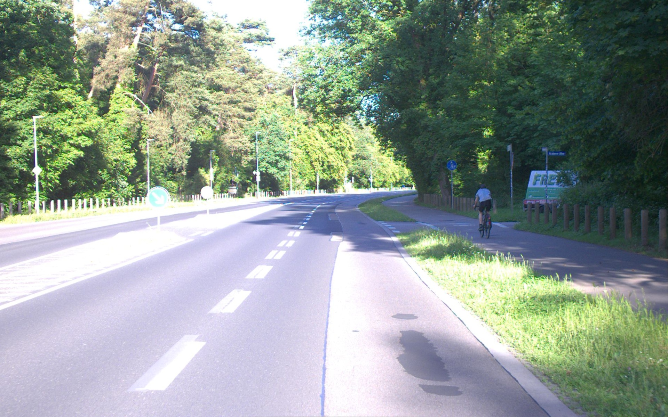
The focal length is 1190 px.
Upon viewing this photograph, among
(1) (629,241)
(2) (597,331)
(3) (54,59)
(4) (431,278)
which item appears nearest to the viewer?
(2) (597,331)

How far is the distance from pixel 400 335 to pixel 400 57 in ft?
208

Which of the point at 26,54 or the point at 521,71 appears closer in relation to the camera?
the point at 521,71

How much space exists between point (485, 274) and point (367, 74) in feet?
187

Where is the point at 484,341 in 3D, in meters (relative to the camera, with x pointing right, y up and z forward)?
(1.58, -1.40, 12.27)

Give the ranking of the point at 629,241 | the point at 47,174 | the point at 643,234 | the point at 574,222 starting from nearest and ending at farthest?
the point at 629,241
the point at 643,234
the point at 574,222
the point at 47,174

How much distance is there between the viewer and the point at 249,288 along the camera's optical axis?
18148 mm

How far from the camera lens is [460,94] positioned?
63.3 metres

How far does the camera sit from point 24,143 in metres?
65.8

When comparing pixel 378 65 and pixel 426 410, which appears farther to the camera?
pixel 378 65

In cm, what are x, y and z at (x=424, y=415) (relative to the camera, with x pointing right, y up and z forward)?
(64, -143, 813)

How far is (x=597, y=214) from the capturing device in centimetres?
3365

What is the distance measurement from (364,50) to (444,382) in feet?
227

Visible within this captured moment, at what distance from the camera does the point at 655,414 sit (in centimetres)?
785

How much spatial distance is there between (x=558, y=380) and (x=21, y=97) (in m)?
61.0

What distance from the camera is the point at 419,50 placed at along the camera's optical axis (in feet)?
242

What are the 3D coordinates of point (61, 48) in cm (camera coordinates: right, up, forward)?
(-1602, 919, 7051)

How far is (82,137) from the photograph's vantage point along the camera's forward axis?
237 feet

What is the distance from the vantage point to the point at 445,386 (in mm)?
9320

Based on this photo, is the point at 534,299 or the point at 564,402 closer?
the point at 564,402

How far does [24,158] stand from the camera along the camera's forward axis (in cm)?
6493

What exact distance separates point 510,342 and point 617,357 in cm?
208

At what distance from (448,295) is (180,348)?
22.8 feet
